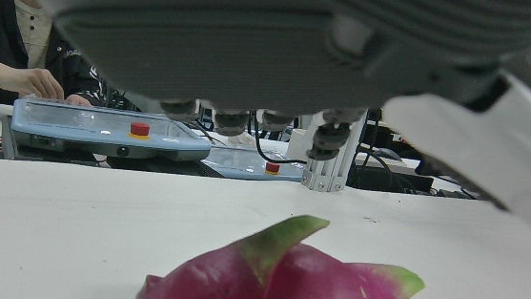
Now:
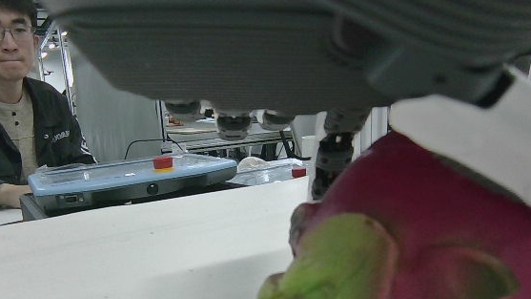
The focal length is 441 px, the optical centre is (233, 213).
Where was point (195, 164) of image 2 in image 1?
[171, 138]
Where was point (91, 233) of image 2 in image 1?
[42, 190]
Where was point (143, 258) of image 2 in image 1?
[73, 234]
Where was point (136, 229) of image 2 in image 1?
[83, 199]
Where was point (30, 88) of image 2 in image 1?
out of view
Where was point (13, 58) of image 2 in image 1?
out of view
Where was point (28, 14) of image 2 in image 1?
out of view
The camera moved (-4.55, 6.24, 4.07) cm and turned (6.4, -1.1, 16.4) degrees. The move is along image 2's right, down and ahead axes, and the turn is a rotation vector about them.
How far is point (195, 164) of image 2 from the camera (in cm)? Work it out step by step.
In image 1: (171, 138)
Lens distortion: small
Corrected for the turn = (171, 138) rotated by (-6.4, 1.1, -16.4) degrees = (169, 206)
Parallax in y = 206 - 164 = 42 px
Pixels from centre = 206 - 213 = -7 px
Depth = (focal length × move down - pixels from centre × move ahead) / parallax = (441 × 6.24 - (-7) × 4.07) / 42 = (2751.84 - (-28.49)) / 42 = 2780.33 / 42 = 66.2 cm
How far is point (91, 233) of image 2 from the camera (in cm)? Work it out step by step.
In image 1: (42, 190)
Lens distortion: small
Corrected for the turn = (42, 190) rotated by (-6.4, 1.1, -16.4) degrees = (59, 292)
Parallax in y = 292 - 233 = 59 px
Pixels from centre = 292 - 213 = 79 px
Depth = (focal length × move down - pixels from centre × move ahead) / parallax = (441 × 6.24 - 79 × 4.07) / 59 = (2751.84 - 321.53) / 59 = 2430.31 / 59 = 41.2 cm
